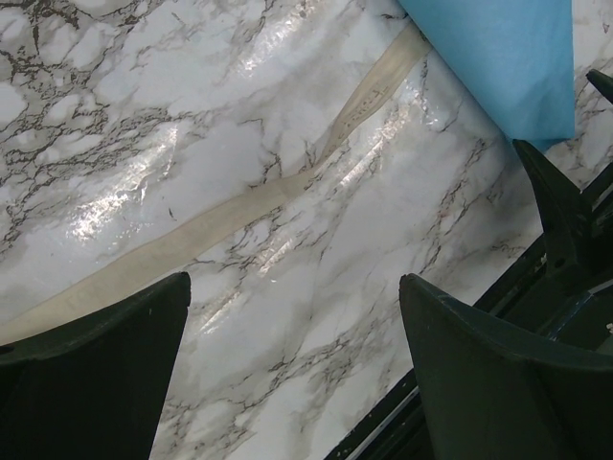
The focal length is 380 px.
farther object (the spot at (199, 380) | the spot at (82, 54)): spot at (199, 380)
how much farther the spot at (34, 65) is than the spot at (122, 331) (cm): 12
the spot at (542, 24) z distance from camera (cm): 25
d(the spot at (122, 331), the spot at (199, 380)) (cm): 22
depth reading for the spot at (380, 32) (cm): 27
